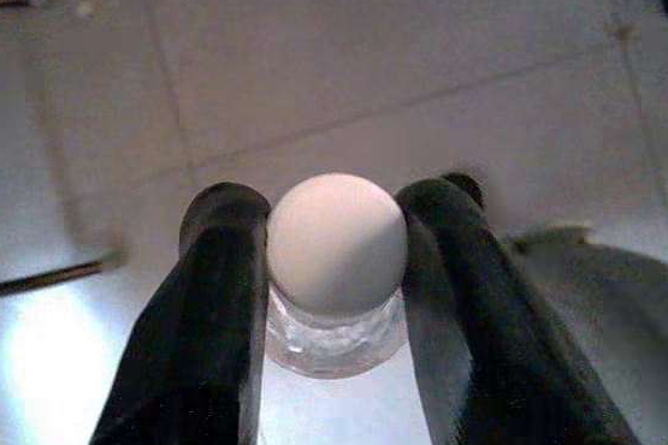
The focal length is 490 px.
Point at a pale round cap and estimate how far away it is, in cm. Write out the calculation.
Location: (336, 229)
Endpoints: (337, 173), (337, 318)
Apparent size = 318 - 173 = 145 px
Actual size ~ 2.6 cm
Depth = focal length * actual size / apparent size = 490 * 2.6 / 145 = 8.8 cm
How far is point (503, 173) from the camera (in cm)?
62.6
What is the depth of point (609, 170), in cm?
59.8
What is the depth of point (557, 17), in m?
0.594
